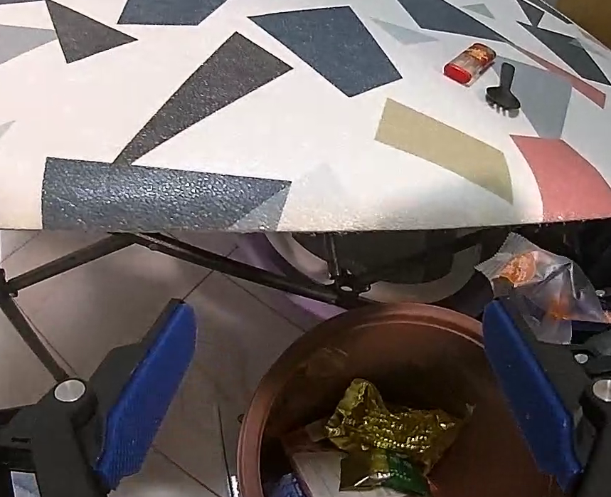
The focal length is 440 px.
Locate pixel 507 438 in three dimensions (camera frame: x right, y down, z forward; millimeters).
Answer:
(190, 192, 365)

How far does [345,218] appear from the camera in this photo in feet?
0.67

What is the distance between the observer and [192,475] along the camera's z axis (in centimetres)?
53.8

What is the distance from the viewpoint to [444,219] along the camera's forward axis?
219 millimetres

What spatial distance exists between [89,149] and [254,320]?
54.8 centimetres

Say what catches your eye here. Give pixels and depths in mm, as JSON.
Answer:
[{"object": "desk", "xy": [226, 81], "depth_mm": 246}, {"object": "lighter", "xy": [469, 63], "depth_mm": 313}]

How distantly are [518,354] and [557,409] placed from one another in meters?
0.02

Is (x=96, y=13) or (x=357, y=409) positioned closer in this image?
(x=96, y=13)

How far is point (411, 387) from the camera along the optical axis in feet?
1.41

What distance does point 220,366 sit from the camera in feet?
2.13

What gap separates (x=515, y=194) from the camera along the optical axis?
23.5 cm

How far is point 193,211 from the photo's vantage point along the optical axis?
18.8cm

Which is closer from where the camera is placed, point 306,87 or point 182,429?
point 306,87

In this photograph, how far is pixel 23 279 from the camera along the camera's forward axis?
37.9 centimetres

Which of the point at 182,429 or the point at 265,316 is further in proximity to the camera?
the point at 265,316

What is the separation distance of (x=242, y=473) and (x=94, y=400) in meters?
0.21

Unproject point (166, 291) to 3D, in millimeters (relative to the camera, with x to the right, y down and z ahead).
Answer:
(-234, 77, 713)

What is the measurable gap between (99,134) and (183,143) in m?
0.04
